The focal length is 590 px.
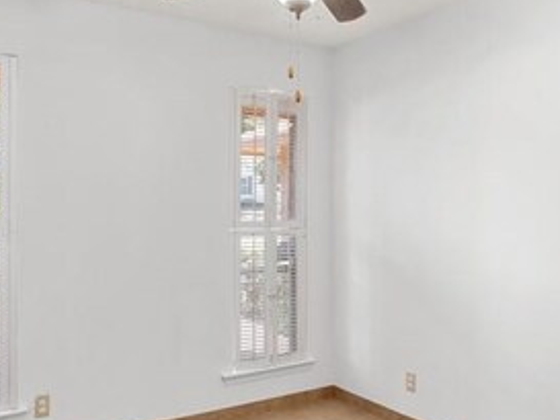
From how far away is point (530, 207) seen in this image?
3.03m

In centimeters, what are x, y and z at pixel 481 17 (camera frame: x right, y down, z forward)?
(110, -106, 330)

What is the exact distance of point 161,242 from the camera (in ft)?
11.7

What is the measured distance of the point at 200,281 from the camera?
3720 millimetres

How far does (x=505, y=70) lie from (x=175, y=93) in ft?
6.25

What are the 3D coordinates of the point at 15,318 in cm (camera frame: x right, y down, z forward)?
(-141, 58, 308)

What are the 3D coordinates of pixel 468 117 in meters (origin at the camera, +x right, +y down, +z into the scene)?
(1.06, -0.52, 3.36)

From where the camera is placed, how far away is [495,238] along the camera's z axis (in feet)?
10.5

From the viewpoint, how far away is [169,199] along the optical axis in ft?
11.9

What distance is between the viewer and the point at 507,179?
10.3 ft

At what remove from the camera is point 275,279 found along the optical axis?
406 centimetres

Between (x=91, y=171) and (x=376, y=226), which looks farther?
(x=376, y=226)

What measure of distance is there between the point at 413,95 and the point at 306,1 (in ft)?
6.26

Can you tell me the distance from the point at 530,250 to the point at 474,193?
0.47 meters

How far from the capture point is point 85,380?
130 inches

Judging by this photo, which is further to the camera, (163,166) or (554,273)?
(163,166)

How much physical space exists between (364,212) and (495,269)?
3.63ft

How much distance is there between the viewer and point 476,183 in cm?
331

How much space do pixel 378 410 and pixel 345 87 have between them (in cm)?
226

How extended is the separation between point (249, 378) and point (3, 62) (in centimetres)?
242
